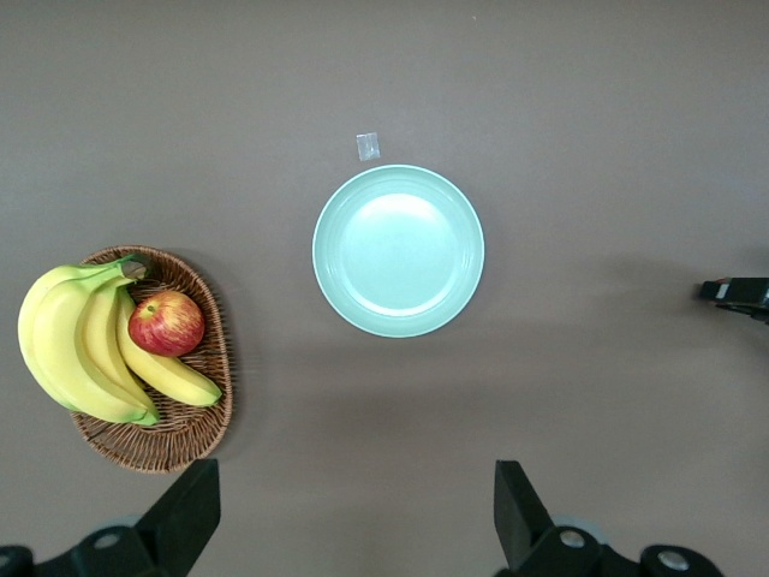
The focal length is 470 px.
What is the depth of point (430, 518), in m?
0.595
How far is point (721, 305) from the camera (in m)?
0.538
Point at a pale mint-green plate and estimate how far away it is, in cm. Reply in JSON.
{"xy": [399, 235], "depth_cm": 55.2}
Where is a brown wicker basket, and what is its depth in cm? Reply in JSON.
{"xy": [185, 435], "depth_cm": 57.6}
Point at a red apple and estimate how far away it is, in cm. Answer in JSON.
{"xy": [166, 325], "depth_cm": 51.5}
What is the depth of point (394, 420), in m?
0.583
